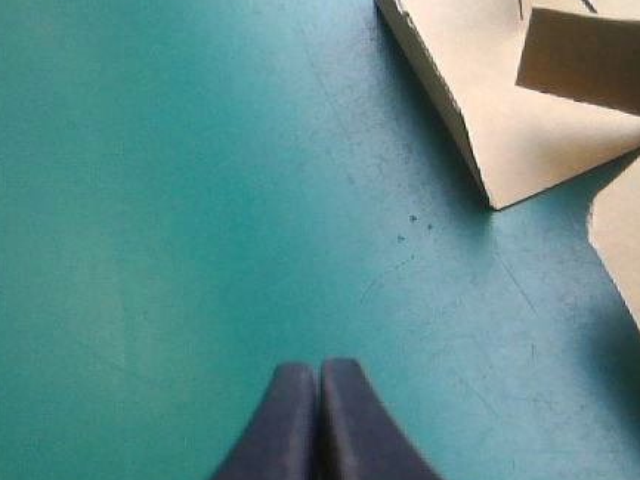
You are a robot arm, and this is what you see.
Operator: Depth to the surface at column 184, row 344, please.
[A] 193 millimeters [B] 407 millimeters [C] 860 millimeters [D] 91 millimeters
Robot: B
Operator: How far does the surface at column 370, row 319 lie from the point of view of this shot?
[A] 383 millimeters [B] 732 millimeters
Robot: A
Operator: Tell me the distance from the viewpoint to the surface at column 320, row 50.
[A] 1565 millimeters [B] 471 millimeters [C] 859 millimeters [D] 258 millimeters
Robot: B
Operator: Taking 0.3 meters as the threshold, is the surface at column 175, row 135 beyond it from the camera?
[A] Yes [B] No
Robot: A
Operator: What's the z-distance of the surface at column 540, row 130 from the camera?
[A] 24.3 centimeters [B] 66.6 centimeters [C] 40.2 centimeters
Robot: C
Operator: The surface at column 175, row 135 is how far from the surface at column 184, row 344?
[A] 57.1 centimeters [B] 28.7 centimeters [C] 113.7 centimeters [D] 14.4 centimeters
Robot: D
